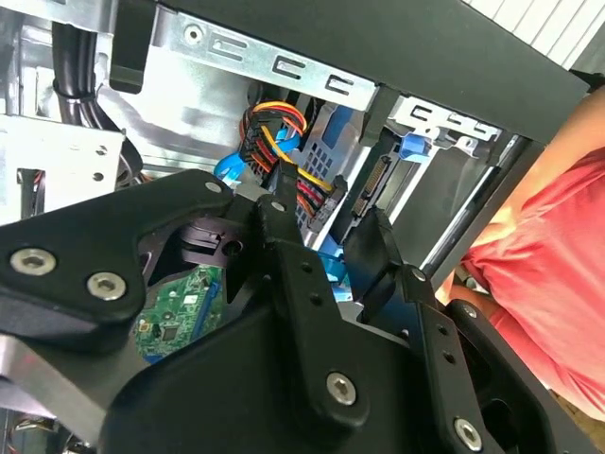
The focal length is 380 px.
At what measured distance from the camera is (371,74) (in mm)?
139

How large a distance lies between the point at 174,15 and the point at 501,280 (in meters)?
0.766

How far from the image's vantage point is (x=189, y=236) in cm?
10.4

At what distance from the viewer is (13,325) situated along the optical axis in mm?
58

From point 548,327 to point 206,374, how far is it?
2.520 ft

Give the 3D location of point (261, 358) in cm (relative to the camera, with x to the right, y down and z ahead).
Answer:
(-0.7, 2.5, 7.0)

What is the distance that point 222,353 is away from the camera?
0.067 m

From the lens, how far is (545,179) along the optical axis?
0.518 m

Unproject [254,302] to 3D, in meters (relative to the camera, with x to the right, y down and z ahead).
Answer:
(-0.012, 0.019, 0.095)

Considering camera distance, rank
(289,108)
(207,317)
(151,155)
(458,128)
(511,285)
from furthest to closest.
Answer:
1. (511,285)
2. (207,317)
3. (151,155)
4. (289,108)
5. (458,128)

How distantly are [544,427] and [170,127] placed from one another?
29.1cm

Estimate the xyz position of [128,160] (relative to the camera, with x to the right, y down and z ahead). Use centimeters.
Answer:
(-7.8, -2.9, 16.8)

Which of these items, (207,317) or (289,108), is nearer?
(289,108)

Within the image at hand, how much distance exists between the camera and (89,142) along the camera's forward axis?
0.119 meters

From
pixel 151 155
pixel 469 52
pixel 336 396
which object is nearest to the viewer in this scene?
pixel 336 396

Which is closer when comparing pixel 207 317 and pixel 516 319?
pixel 207 317

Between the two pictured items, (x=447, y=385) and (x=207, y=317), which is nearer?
(x=447, y=385)

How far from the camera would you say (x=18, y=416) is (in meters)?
0.342

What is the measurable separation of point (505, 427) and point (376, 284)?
0.054 m

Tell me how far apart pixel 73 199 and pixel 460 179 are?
0.215 metres

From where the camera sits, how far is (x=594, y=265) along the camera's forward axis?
58.5 cm

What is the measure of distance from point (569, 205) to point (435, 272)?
509 mm

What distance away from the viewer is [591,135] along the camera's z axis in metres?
0.532
